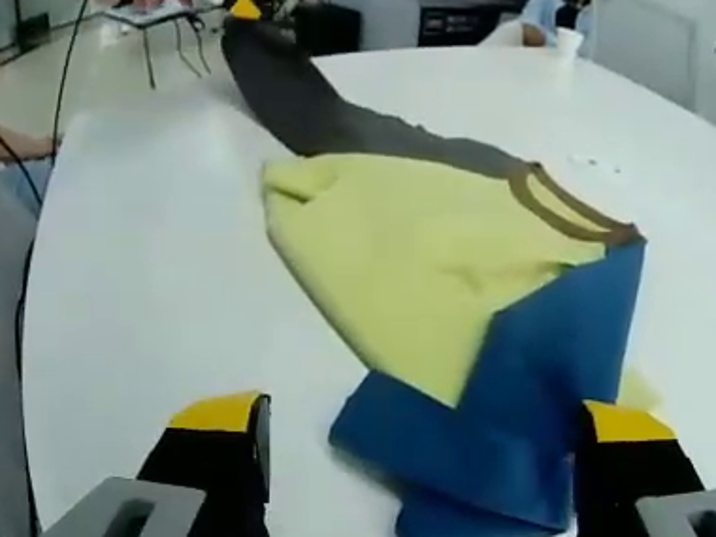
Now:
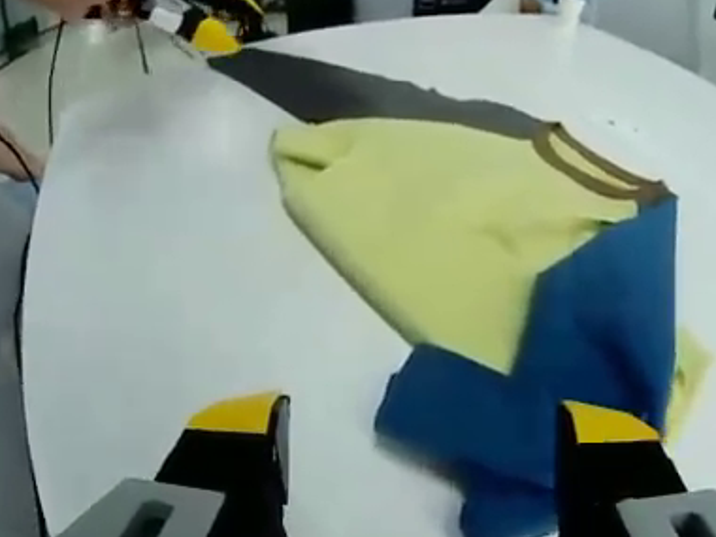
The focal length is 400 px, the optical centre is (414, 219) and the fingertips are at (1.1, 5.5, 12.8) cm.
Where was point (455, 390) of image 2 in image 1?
[404, 415]
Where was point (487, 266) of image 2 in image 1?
[448, 302]
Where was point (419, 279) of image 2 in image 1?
[383, 312]
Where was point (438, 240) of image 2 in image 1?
[405, 275]
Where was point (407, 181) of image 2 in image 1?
[383, 218]
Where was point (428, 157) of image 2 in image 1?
[406, 195]
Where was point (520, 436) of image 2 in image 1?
[460, 458]
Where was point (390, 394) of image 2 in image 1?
[345, 414]
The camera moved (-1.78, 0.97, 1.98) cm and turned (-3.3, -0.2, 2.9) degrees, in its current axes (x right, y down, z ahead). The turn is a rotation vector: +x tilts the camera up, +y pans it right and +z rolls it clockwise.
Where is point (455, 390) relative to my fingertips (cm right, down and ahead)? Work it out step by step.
In image 1: (404, 415)
Lens distortion: too large to triangulate
Estimated depth ≈ 15.2 cm
Right of the camera ≈ 1.7 cm
Down from the camera ≈ 6.9 cm
Offset = (right, down, depth) - fingertips = (1.7, 6.9, 15.2) - (1.1, 5.5, 12.8) = (0.6, 1.4, 2.4) cm
Between the fingers? no
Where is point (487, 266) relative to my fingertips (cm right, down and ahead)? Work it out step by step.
In image 1: (448, 302)
Lens distortion: small
Corrected for the turn = (448, 302) rotated by (3.3, 0.2, -2.9) degrees = (453, 276)
Parallax in x = 453 - 487 = -34 px
Pixels from centre = 453 - 414 = 39 px
Depth = (focal length * move right - pixels from centre * move ahead) / parallax = (400 * (-1.78) - 39 * 1.98) / (-34) = (-712 - 77.22) / (-34) = -789.22 / (-34) = 23.2 cm
Right of the camera = (x - centre x) * depth / focal length = (487 - 414) * 23.2 / 400 = 4.2 cm
Down from the camera = (y - centre y) * depth / focal length = (266 - 219) * 23.2 / 400 = 2.7 cm
Offset = (right, down, depth) - fingertips = (4.2, 2.7, 23.2) - (1.1, 5.5, 12.8) = (3.1, -2.8, 10.4) cm
Between the fingers? no
